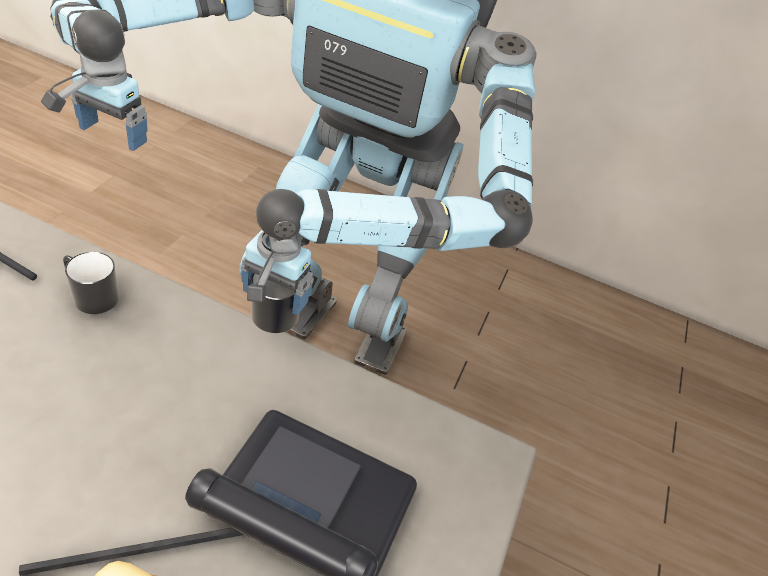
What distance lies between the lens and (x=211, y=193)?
2752 millimetres

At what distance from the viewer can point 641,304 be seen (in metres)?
2.715

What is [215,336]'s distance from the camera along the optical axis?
1303mm

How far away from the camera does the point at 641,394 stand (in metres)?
2.369

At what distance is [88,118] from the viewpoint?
1.158 metres

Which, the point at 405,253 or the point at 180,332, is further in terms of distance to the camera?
the point at 405,253

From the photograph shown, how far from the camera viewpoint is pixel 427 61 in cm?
136.2

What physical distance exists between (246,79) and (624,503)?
224.9 centimetres

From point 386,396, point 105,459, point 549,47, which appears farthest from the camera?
point 549,47

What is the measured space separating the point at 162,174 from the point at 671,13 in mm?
2028

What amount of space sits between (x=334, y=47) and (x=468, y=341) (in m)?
1.293

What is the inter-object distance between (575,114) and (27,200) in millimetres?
2113

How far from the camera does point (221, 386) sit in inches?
48.17

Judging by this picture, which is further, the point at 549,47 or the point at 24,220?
the point at 549,47

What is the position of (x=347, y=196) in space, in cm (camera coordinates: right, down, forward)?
(-5.7, -14.4, 102.4)

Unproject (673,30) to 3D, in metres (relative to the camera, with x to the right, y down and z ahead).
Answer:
(0.922, -0.820, 2.076)

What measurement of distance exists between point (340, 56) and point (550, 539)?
4.798 ft

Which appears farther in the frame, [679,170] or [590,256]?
[590,256]

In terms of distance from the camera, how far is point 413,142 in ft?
5.609

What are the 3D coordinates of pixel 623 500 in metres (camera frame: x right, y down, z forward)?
(0.754, 0.669, 2.050)

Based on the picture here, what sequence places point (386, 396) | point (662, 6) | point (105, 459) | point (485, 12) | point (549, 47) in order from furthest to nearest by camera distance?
1. point (549, 47)
2. point (662, 6)
3. point (485, 12)
4. point (386, 396)
5. point (105, 459)

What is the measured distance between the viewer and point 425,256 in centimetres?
269.9

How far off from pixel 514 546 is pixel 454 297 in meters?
0.985
